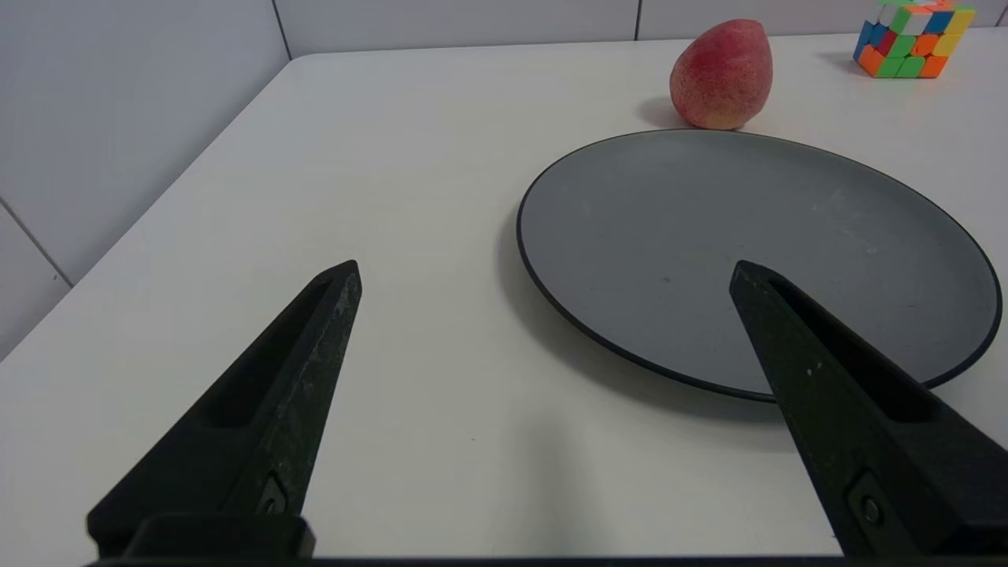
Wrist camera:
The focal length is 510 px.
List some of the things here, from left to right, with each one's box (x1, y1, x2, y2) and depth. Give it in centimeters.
1. gray round plate: [517, 130, 1002, 401], 27.2 cm
2. red peach: [669, 19, 773, 130], 34.8 cm
3. colorful rubik's cube: [854, 0, 976, 78], 43.1 cm

